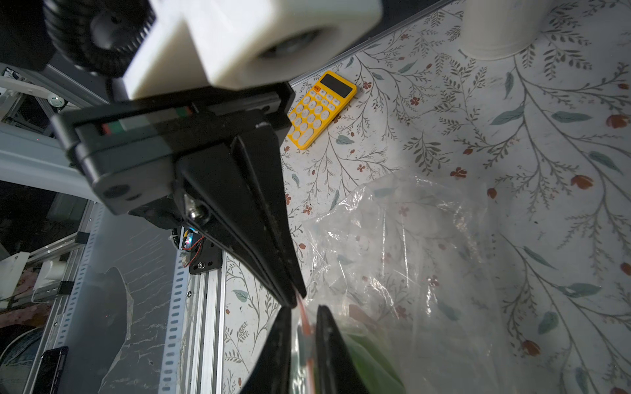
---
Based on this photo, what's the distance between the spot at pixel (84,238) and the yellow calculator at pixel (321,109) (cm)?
Roughly 73.7cm in a straight line.
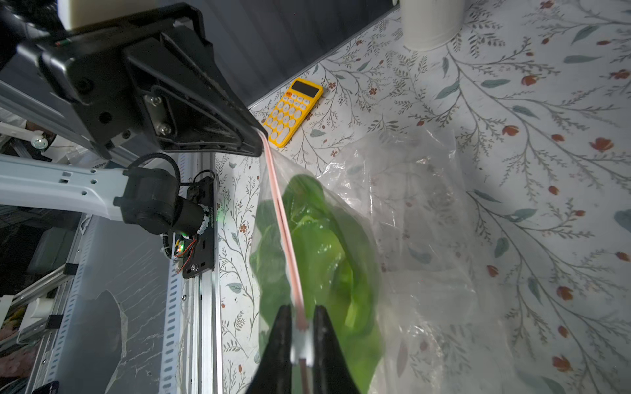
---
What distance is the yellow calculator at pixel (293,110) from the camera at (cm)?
It's roughly 44.1cm from the lens.
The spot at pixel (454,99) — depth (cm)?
That's 31.8cm.
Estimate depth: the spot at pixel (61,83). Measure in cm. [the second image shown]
About 10.4cm from the camera.
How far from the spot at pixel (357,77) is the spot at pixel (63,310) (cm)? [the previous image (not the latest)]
86.8cm
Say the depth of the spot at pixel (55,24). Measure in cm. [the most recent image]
Close to 11.7cm.
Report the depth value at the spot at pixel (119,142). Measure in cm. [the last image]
About 13.6cm.
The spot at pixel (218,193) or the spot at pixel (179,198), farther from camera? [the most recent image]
The spot at pixel (218,193).
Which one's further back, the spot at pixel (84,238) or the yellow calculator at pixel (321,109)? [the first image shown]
That would be the spot at pixel (84,238).
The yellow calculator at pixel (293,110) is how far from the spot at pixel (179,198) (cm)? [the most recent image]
Roughly 26.4cm.
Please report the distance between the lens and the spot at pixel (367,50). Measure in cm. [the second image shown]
About 43.4cm from the camera.
